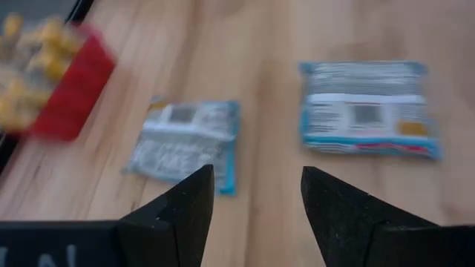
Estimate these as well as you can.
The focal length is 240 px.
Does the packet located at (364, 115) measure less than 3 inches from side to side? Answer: no
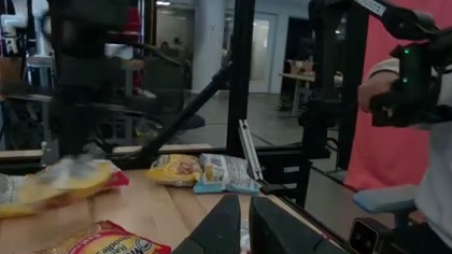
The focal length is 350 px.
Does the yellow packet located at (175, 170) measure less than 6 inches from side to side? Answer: yes
